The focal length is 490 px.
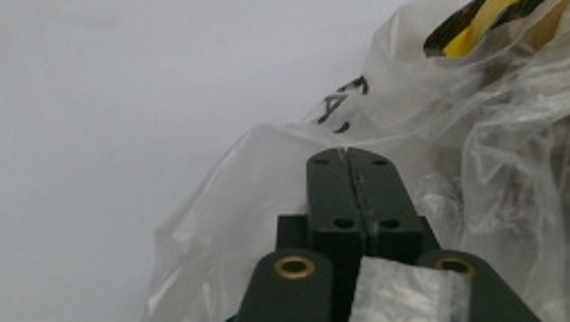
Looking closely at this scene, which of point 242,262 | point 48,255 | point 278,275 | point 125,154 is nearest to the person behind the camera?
point 278,275

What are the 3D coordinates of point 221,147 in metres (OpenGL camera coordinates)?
(-0.020, 0.004, -0.159)

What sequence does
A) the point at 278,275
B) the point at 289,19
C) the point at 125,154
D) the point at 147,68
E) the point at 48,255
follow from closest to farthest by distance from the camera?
the point at 278,275
the point at 48,255
the point at 125,154
the point at 147,68
the point at 289,19

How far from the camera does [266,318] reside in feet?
0.21

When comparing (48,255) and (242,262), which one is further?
(48,255)

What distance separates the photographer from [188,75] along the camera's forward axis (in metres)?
0.18

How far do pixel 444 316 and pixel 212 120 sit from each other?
11.8 cm

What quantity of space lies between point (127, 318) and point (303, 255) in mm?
63

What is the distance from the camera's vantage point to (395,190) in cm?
9.3

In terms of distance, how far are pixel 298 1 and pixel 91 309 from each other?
14.8cm

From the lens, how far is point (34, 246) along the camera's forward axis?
0.14 meters

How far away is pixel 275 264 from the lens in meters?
0.07

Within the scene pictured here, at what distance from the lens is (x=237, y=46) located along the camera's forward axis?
7.53 inches

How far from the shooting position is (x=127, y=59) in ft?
0.61

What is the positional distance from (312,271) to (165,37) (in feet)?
0.48

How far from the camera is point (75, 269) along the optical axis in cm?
13.2

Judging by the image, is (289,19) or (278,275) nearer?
(278,275)

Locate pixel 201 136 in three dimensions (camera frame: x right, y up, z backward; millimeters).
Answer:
(-27, 8, -162)

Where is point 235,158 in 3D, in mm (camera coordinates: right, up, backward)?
(-15, 1, -151)

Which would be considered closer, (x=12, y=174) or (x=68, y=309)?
(x=68, y=309)

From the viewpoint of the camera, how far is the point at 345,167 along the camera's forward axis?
0.348 feet

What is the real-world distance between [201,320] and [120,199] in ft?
0.20

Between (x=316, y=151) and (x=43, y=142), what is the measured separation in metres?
0.09
